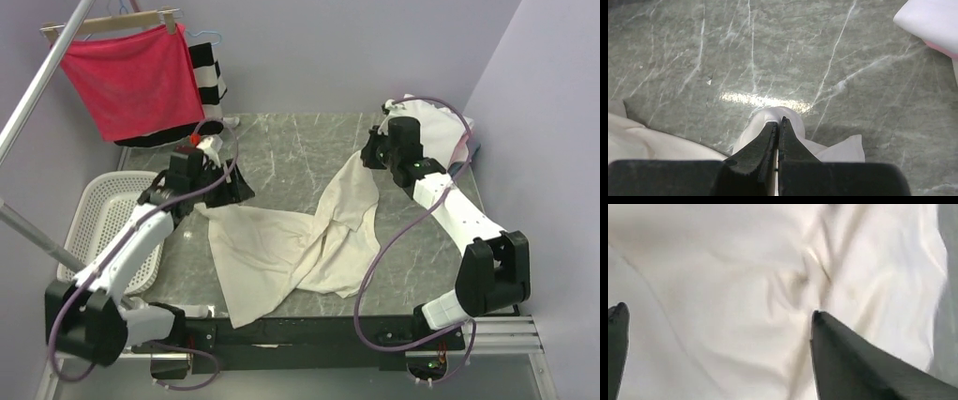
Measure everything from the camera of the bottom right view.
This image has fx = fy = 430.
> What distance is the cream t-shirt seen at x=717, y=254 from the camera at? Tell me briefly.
I'd say 33.3 cm.
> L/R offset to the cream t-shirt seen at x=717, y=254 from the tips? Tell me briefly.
Probably 1.0 cm to the left.
